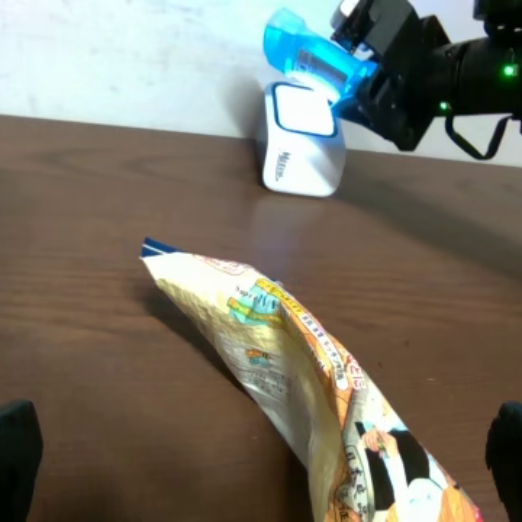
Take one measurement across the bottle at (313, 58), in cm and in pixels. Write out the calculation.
Real size ~ 10.0 cm
Edge pixels: (265, 29), (357, 85)
Size in pixels = sqrt((357 - 265)**2 + (85 - 29)**2) = 108 px
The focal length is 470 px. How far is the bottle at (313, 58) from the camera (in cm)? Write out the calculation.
Distance from the camera = focal length * real size / size in pixels = 470 * 10.0 / 108 = 43.5 cm
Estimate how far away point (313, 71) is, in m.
0.44
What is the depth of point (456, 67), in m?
0.36
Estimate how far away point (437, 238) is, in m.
0.51
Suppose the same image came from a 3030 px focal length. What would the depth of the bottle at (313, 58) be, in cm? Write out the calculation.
Distance from the camera = focal length * real size / size in pixels = 3030 * 10.0 / 108 = 280.6 cm
